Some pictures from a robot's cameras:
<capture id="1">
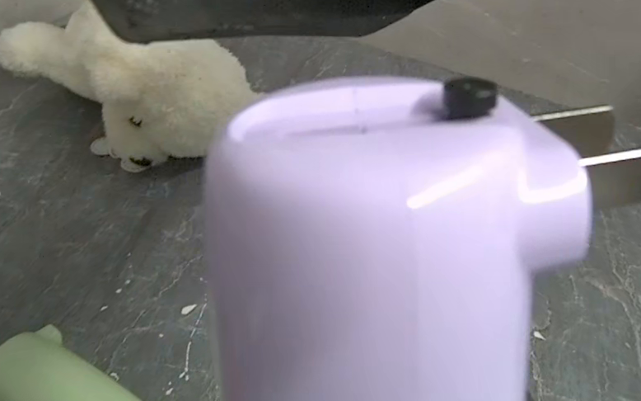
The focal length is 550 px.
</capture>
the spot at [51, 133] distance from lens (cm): 49.5
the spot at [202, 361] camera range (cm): 35.3
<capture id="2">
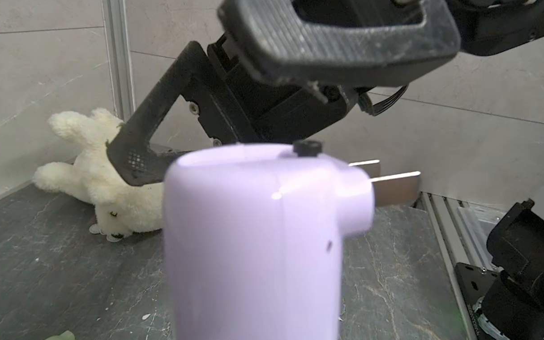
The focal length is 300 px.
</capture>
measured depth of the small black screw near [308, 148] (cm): 6.9
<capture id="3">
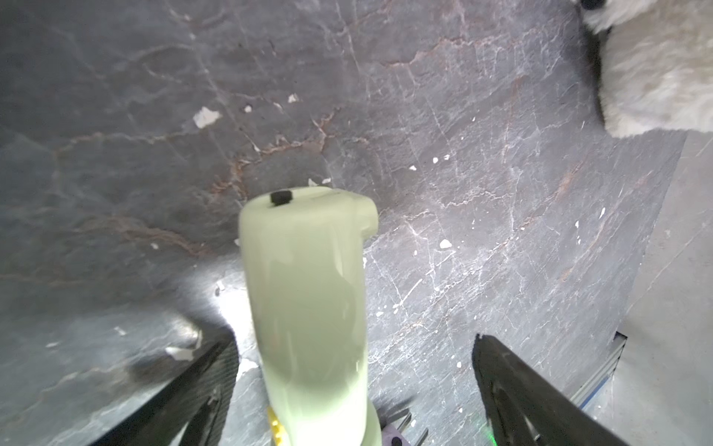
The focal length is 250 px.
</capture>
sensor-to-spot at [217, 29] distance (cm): 6.5
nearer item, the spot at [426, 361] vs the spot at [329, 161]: spot at [329, 161]
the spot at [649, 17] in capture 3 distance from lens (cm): 10.5
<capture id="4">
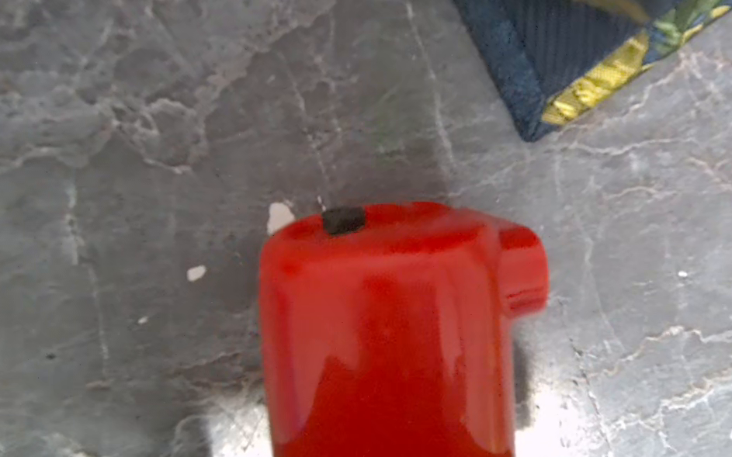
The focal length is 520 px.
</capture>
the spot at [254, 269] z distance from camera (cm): 8.8
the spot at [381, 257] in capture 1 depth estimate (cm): 5.9
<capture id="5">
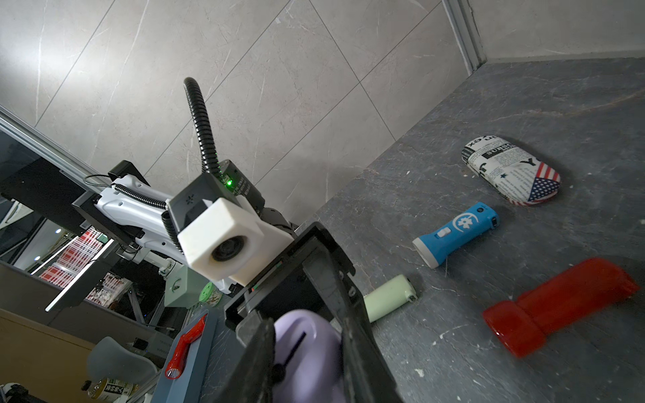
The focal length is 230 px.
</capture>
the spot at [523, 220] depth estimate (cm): 31.1
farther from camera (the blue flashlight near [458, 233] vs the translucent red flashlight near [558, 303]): blue flashlight
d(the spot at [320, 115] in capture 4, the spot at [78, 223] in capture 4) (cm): 4.0
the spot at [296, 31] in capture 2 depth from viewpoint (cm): 7.1
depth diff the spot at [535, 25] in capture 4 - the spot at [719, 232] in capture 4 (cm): -2.0
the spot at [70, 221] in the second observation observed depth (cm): 45.1
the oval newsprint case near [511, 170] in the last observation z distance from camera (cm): 32.5
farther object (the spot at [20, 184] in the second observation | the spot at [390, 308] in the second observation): spot at [20, 184] in the second observation
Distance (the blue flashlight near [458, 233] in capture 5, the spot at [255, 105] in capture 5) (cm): 55.6
